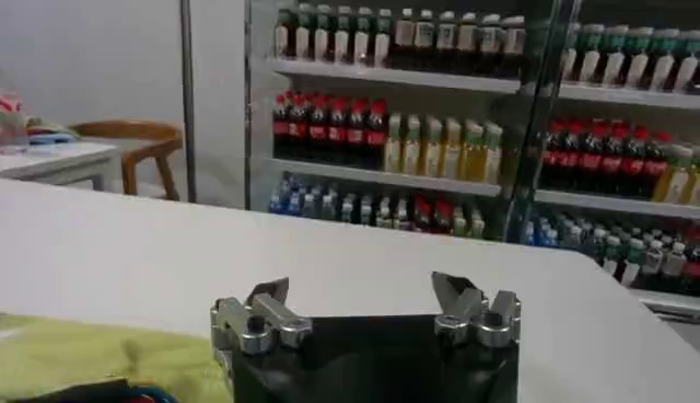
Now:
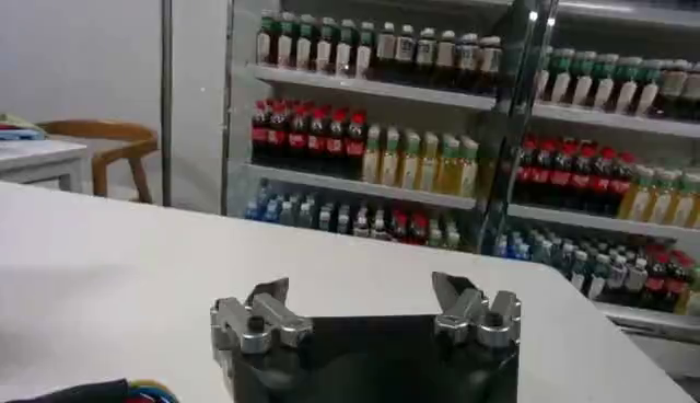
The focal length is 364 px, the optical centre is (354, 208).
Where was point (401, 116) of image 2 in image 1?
[422, 104]
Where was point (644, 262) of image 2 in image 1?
[682, 246]
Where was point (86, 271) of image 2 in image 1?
[123, 267]
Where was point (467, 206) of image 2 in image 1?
[492, 193]
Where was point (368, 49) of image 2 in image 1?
[386, 37]
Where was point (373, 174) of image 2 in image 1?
[395, 164]
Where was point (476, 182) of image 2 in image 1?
[501, 168]
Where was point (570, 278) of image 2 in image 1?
[602, 264]
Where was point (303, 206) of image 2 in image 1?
[325, 198]
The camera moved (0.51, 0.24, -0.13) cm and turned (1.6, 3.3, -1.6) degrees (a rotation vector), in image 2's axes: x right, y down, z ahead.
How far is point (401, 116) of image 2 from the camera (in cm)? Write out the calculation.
In image 1: (422, 104)
Lens distortion: small
With the camera's turn undone = (422, 104) rotated by (-1.6, -3.3, 1.6) degrees = (403, 117)
Shift in x = 403 - 401 = 2 px, too small to triangulate
Depth ≈ 163.4 cm
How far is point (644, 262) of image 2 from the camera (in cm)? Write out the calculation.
In image 1: (682, 246)
Lens distortion: small
With the camera's turn undone = (682, 246) rotated by (-1.6, -3.3, 1.6) degrees = (646, 263)
Shift in x = 646 - 644 = 2 px, too small to triangulate
Depth ≈ 136.8 cm
